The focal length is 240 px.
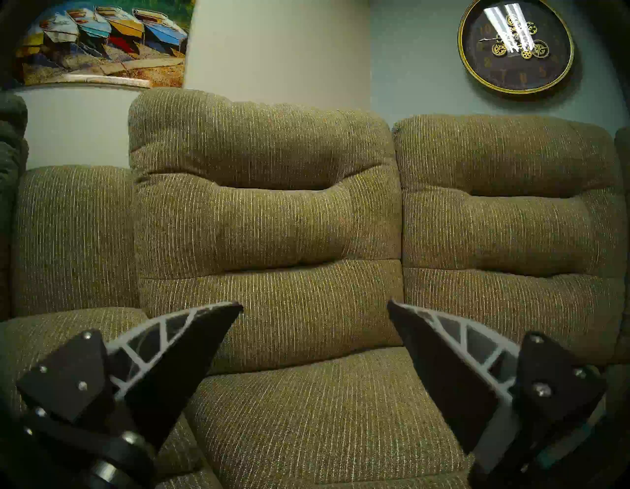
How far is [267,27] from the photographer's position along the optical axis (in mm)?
1011

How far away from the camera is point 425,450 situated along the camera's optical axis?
0.813 ft

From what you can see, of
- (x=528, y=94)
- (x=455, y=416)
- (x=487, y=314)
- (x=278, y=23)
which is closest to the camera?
(x=455, y=416)

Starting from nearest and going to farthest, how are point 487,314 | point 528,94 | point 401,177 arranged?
point 487,314 → point 401,177 → point 528,94

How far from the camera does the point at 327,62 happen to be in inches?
49.56

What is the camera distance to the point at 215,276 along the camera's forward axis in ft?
1.647

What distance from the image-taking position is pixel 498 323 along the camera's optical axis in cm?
47.6

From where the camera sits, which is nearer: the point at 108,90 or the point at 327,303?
the point at 327,303

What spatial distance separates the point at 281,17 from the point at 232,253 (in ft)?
4.188

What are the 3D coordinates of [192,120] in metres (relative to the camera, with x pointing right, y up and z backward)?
(-0.267, 0.267, -0.501)

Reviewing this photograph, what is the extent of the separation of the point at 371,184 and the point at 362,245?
0.165 m

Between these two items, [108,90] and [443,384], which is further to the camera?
[108,90]

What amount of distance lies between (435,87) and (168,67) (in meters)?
1.267

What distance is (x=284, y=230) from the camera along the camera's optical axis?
0.533 meters

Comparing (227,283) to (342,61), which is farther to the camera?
(342,61)

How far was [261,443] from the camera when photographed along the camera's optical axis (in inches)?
10.73

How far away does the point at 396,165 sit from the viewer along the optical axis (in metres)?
0.669

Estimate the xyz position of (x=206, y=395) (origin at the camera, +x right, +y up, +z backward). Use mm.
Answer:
(-182, -268, -375)

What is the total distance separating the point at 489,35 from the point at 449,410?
1.507 metres

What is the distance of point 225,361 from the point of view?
0.454 metres

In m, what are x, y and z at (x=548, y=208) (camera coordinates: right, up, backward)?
(0.585, 0.076, -0.491)

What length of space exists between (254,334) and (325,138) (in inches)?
19.39

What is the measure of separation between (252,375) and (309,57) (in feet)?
4.730
